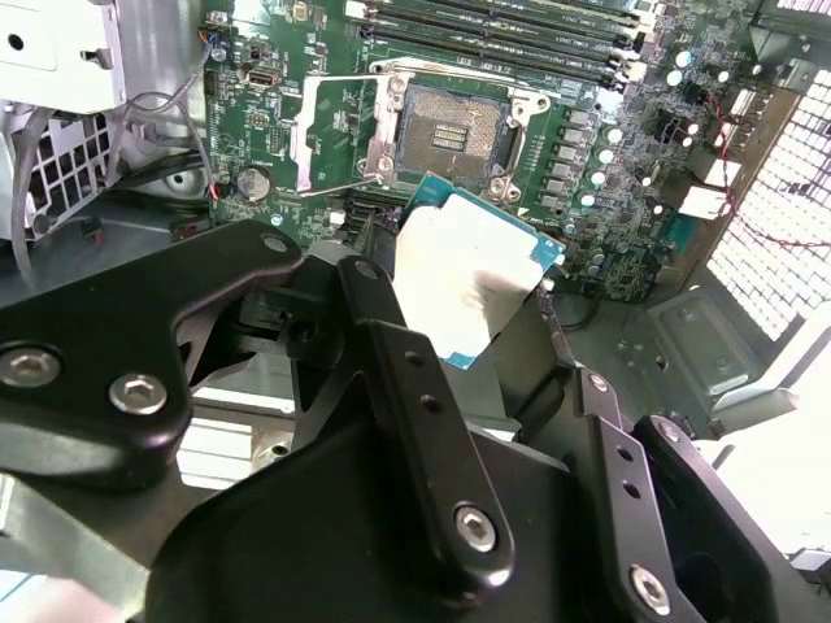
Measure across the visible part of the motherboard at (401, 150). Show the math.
Real size ≈ 29.6 cm
Opposite edges: (210, 150), (717, 150)
Size in the image = 717 − 210 = 507 px
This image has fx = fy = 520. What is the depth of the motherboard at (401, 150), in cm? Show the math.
Distance from the camera = focal length × real size / size in the image = 520 × 29.6 / 507 = 30.4 cm
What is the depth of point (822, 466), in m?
0.239
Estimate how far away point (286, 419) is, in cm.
22.8
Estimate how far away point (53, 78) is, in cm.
21.2
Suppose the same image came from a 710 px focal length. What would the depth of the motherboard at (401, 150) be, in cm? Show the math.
Distance from the camera = focal length × real size / size in the image = 710 × 29.6 / 507 = 41.5 cm
